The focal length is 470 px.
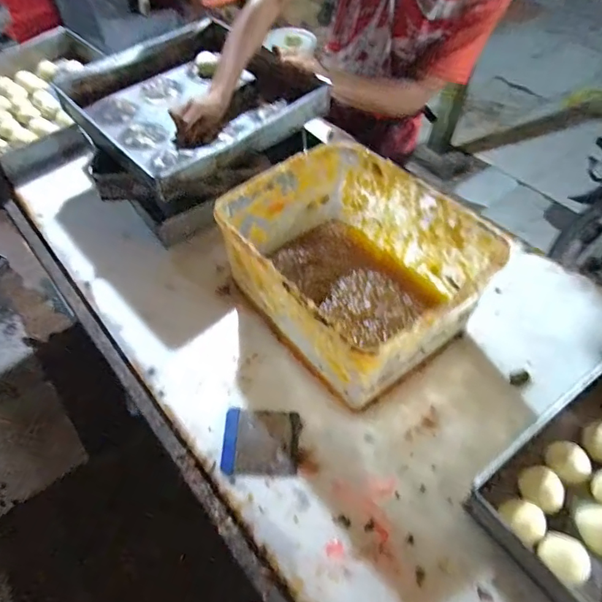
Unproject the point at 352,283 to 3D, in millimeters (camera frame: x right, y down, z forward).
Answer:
(87, -29, 828)

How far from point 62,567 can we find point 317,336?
4.316 ft

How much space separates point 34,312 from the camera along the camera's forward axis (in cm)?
197.9

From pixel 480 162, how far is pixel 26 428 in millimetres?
2549

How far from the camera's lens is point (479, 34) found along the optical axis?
3.343ft

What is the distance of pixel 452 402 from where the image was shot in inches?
28.47

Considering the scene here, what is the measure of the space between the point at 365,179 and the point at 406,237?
12.2 centimetres

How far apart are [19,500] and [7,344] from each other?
666 mm

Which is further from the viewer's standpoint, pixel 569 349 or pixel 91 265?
pixel 91 265

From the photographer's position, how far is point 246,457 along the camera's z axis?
0.672m

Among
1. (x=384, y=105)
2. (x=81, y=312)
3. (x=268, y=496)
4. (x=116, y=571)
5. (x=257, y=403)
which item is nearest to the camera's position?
(x=268, y=496)

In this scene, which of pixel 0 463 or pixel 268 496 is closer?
pixel 268 496

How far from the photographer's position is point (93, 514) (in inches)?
58.00

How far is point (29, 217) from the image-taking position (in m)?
0.967

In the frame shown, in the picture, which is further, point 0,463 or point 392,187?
point 0,463

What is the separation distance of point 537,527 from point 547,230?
2041mm

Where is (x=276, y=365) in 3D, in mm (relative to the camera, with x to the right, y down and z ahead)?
(-43, 108, 775)

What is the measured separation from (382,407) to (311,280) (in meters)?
0.251

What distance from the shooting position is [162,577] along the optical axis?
141.0cm

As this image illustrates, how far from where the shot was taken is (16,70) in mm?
1248

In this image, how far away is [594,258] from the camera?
6.025ft

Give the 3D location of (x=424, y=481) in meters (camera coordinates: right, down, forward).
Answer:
(0.167, 0.248, 0.657)

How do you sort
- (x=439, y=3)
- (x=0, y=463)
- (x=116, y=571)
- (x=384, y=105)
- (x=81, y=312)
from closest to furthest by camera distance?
(x=81, y=312)
(x=439, y=3)
(x=384, y=105)
(x=116, y=571)
(x=0, y=463)
